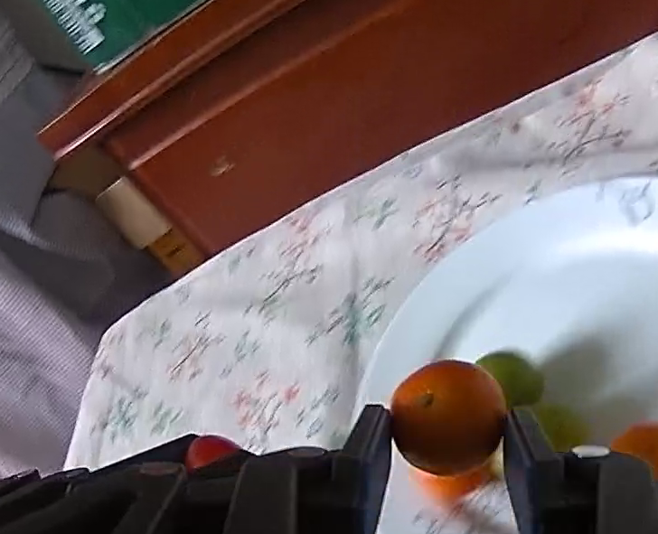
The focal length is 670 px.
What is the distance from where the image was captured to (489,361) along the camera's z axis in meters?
0.25

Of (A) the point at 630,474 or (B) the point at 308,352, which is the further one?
(B) the point at 308,352

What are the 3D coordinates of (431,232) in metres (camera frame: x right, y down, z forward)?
(0.057, -0.019, 0.374)

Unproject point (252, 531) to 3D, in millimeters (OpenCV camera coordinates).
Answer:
(-10, 31, 76)

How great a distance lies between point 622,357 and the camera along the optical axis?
24.6 centimetres

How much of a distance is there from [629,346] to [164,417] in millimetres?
297

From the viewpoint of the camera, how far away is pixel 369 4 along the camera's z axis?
0.35m

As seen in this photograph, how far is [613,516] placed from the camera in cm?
7.4

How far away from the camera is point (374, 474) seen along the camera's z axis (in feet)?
0.37

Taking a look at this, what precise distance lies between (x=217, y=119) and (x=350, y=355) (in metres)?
0.17

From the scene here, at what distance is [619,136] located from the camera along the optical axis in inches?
13.15

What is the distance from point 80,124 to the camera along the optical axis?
411 mm

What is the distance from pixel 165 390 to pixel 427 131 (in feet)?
0.80

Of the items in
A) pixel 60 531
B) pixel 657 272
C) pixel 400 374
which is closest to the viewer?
pixel 60 531

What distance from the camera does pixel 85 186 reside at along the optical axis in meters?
0.65

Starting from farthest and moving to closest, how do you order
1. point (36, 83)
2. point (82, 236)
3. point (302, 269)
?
1. point (36, 83)
2. point (82, 236)
3. point (302, 269)

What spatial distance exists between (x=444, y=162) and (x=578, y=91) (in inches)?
3.65

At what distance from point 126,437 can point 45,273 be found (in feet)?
0.85

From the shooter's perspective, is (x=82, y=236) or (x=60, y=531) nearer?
(x=60, y=531)

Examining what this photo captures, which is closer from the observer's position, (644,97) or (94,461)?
(644,97)

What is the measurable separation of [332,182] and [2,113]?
0.41 metres

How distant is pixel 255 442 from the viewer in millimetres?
356

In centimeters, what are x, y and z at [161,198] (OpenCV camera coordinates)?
(-12.0, -4.8, 46.7)
